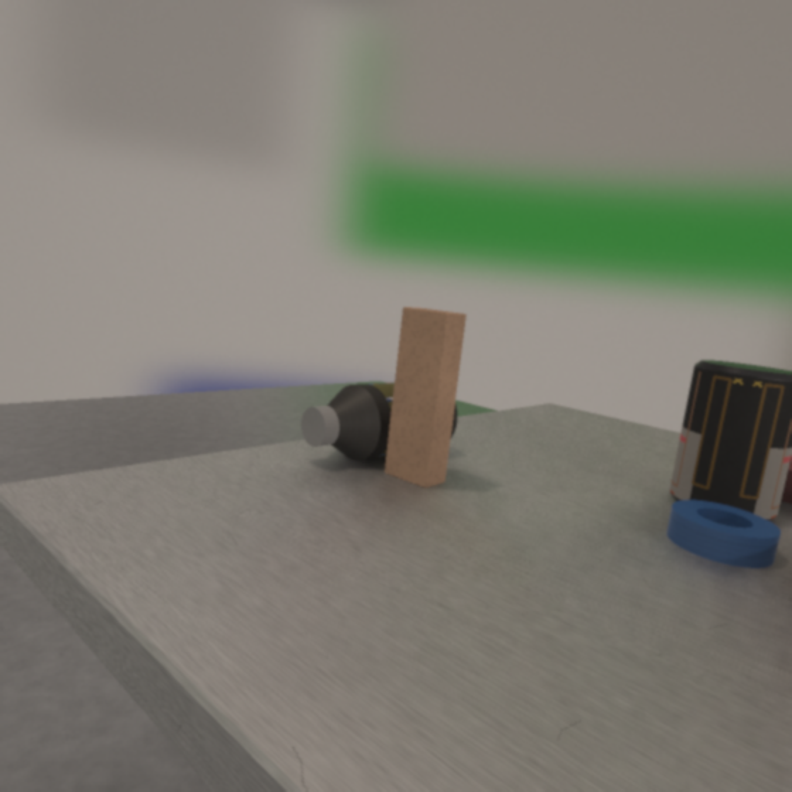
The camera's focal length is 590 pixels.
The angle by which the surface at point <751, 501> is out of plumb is 0 deg.
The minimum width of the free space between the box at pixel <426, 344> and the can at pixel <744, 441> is 18 centimetres.
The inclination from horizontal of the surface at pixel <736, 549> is 90 deg.
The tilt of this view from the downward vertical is 80 deg.
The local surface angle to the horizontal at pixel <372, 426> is 84 deg.
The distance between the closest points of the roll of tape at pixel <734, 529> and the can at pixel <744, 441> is 3 centimetres.
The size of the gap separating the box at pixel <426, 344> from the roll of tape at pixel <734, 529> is 15 centimetres.
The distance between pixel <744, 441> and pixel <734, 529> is 9 centimetres.
